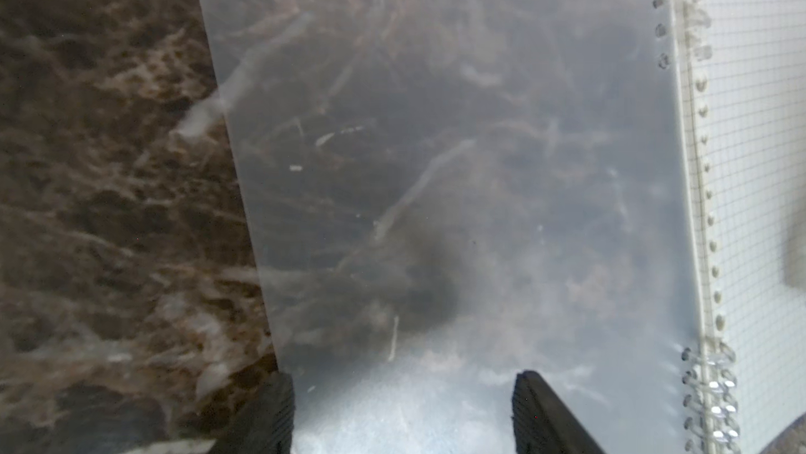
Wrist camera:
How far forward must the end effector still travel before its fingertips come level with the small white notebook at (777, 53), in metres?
0.105

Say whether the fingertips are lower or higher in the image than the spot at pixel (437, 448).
higher

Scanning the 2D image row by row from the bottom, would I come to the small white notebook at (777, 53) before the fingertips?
no

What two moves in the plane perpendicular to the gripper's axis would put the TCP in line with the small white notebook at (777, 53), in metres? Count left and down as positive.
(-0.162, -0.061)

